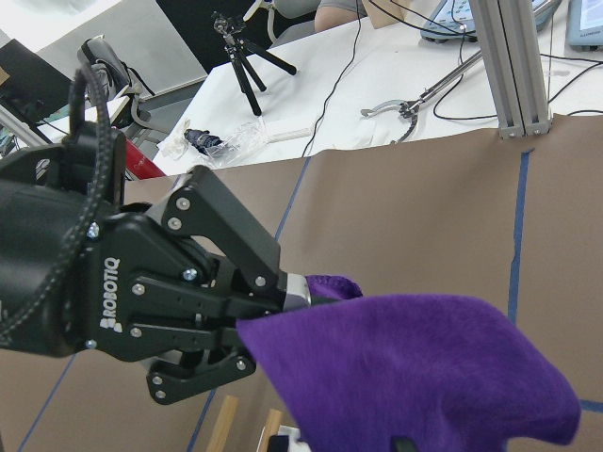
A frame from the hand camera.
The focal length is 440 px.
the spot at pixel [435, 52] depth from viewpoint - 1060 mm.
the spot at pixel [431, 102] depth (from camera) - 959 mm.
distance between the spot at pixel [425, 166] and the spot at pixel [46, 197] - 613 mm.
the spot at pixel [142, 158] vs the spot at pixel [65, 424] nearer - The spot at pixel [65, 424].
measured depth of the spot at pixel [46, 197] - 189 mm.
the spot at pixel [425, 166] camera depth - 710 mm.
